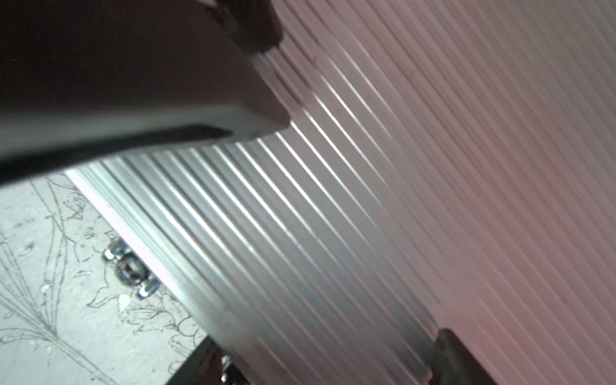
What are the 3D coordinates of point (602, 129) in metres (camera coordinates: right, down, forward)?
(0.109, -0.022, 0.113)

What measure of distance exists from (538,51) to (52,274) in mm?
209

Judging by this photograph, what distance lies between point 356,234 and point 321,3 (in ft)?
0.223

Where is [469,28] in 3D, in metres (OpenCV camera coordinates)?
(0.055, -0.052, 0.105)

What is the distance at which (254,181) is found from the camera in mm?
97

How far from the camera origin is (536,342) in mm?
111

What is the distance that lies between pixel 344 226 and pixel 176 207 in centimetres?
4.9

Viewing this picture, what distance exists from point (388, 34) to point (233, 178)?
6.5cm

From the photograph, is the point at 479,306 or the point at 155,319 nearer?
the point at 479,306

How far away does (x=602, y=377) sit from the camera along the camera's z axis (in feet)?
0.377

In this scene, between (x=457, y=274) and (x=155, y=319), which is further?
(x=155, y=319)

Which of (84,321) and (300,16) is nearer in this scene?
(300,16)

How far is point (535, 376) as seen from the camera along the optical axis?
0.112 meters

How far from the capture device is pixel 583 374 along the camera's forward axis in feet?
0.373

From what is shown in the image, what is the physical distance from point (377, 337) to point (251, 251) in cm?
4.8

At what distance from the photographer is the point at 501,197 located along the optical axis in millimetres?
108

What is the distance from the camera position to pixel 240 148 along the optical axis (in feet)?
0.317

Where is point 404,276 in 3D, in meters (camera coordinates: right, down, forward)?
(0.031, 0.025, 0.105)

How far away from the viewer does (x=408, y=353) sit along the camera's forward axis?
0.352 ft

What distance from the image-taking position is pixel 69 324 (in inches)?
5.82

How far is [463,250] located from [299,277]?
0.055 metres
